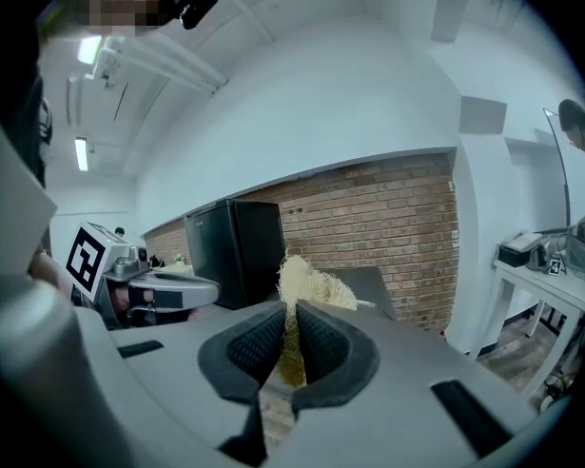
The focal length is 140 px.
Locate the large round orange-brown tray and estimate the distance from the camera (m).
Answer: I can't spot any large round orange-brown tray.
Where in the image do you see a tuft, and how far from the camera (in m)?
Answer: (x=310, y=283), 0.111m
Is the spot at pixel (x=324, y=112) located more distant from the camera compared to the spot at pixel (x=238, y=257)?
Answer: Yep.
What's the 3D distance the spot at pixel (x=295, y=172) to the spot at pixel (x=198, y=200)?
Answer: 1.084m.
